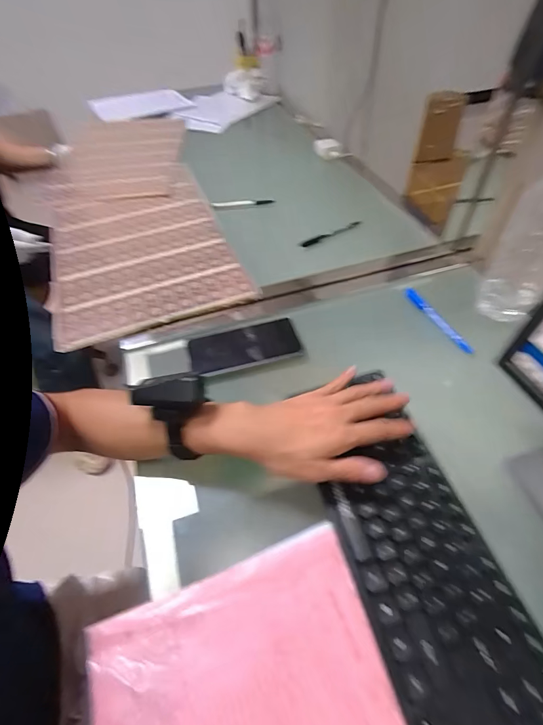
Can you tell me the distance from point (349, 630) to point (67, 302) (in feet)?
1.882

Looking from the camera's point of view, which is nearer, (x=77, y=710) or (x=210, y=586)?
(x=210, y=586)

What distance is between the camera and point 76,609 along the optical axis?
46.0 cm

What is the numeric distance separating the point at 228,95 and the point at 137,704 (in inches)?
60.02

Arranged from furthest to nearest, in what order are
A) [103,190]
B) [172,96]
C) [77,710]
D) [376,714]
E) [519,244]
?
[172,96] → [103,190] → [519,244] → [77,710] → [376,714]

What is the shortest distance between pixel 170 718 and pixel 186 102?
148.4 centimetres

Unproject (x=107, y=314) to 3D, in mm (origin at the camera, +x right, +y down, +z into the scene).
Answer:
(-248, -72, 561)

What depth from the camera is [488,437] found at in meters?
0.444

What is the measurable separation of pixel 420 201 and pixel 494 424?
104.4cm

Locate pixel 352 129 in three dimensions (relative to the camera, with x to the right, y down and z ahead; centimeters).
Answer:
(28.0, -80.5, 128.7)

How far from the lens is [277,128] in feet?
3.588

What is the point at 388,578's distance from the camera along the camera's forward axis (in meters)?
0.317

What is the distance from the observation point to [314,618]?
0.318m

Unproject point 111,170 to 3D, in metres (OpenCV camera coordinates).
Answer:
(-0.389, -0.465, 0.902)

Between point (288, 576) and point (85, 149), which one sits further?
point (85, 149)

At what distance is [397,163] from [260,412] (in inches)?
51.84

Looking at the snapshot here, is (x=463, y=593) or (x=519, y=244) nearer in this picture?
(x=463, y=593)

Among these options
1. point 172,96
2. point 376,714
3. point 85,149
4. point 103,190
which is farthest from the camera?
point 172,96

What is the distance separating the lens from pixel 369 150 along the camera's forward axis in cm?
131.0

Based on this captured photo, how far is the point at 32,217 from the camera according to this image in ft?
3.533

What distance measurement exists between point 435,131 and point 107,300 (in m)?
1.375

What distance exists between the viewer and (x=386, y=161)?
1332 millimetres

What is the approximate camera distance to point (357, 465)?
347mm
